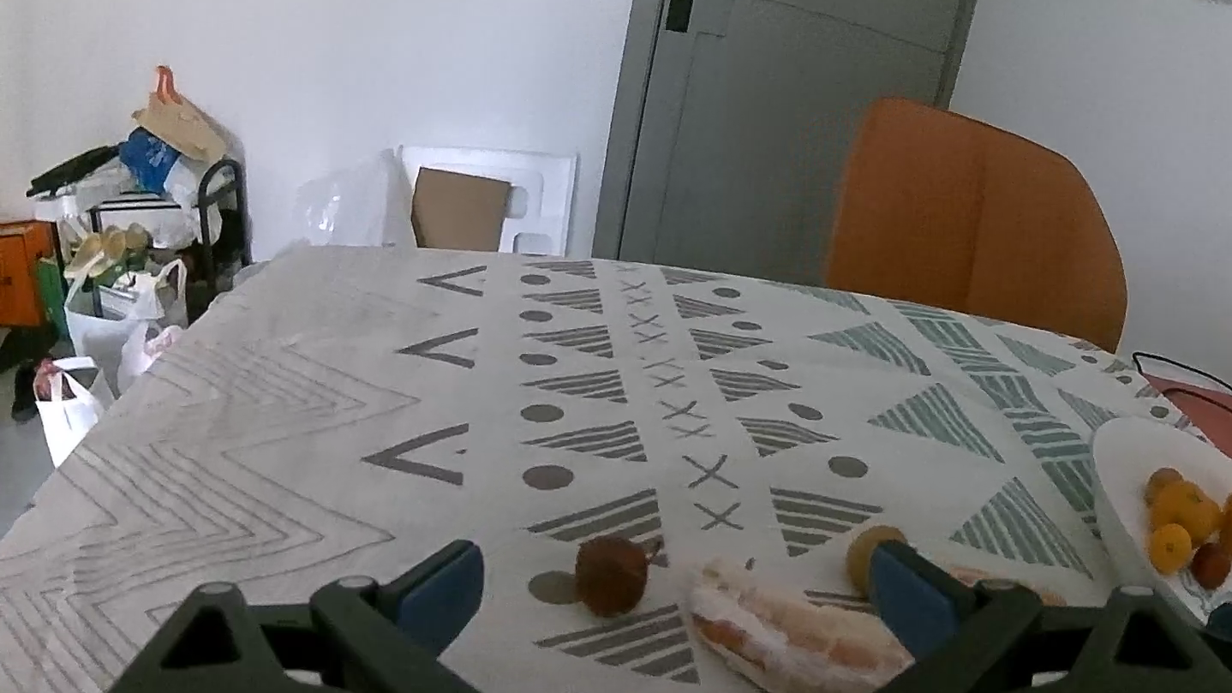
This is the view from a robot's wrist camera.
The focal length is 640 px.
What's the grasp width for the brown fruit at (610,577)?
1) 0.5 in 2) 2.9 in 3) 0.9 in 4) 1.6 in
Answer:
3)
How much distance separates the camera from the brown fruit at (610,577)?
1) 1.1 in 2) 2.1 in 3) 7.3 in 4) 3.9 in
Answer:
3)
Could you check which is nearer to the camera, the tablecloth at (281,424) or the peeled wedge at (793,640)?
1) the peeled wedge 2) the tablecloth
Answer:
1)
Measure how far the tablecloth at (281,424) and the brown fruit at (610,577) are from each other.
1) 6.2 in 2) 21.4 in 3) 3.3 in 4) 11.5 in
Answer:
1)
